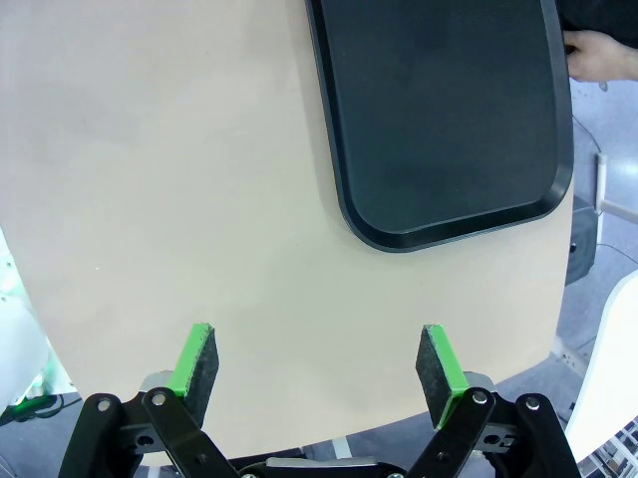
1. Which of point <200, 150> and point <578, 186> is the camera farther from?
Farther: point <578, 186>
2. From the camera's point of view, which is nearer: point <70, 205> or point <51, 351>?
Point <70, 205> is nearer.
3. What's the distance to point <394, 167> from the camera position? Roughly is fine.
I'd estimate 295mm.
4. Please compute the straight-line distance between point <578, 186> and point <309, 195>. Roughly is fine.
Straight line: 1587mm.
